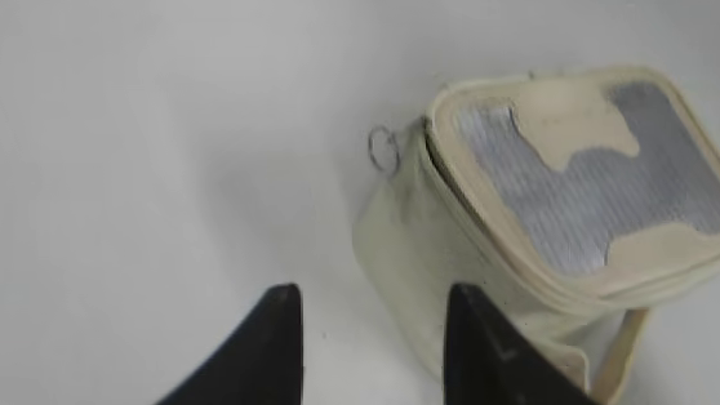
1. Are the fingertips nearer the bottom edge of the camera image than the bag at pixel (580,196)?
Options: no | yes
yes
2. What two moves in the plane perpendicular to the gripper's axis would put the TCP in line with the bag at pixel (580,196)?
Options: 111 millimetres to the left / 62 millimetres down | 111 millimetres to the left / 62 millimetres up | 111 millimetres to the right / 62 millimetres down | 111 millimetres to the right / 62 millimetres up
111 millimetres to the right / 62 millimetres down
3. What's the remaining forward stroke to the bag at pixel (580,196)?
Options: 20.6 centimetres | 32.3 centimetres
20.6 centimetres
